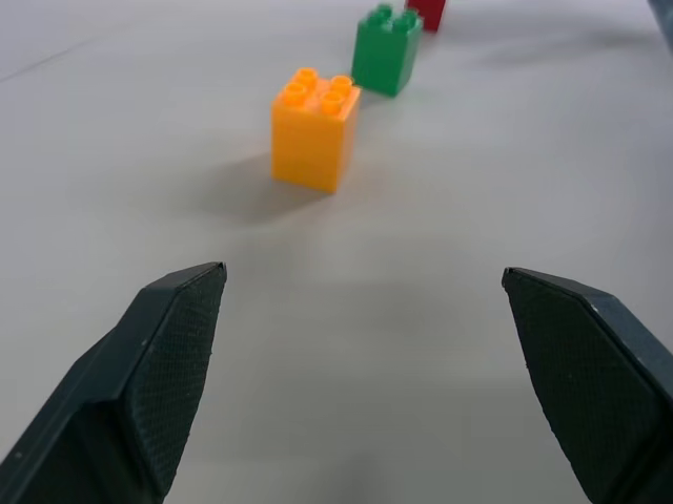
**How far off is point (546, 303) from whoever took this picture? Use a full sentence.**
The distance between the lens and point (546, 303) is 8.2 cm.

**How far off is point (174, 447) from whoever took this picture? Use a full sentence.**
The distance between the lens and point (174, 447) is 6.9 cm.

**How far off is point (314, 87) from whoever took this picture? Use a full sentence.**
The distance between the lens and point (314, 87) is 17.9 cm.

